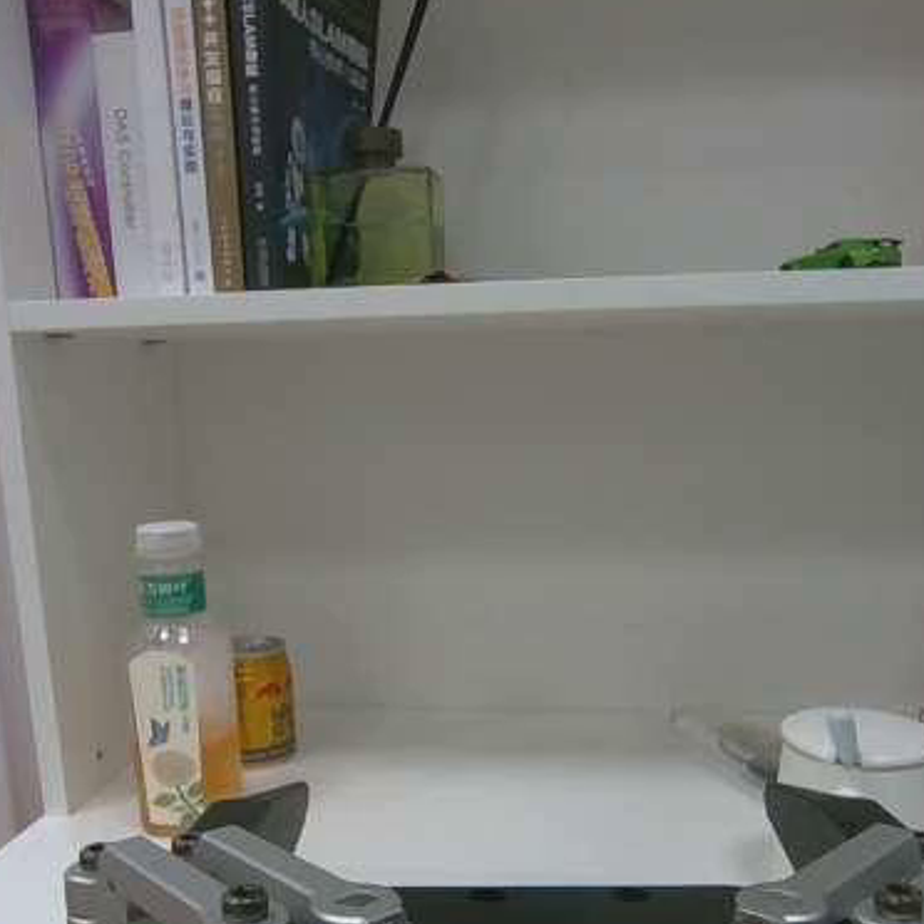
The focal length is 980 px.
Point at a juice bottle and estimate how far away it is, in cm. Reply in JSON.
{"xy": [182, 674], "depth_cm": 61.5}
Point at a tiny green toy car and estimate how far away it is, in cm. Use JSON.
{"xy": [858, 252], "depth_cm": 59.2}
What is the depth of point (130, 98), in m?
0.63
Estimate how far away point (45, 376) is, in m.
0.65
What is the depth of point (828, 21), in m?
0.73
